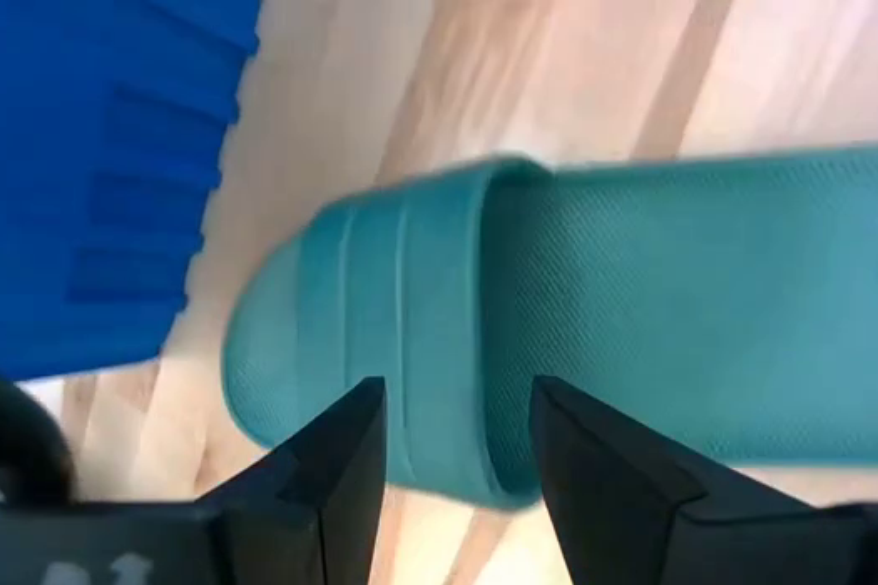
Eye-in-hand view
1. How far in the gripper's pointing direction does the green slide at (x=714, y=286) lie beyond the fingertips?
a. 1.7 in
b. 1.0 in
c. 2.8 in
a
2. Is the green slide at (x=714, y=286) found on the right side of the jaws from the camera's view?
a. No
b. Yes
b
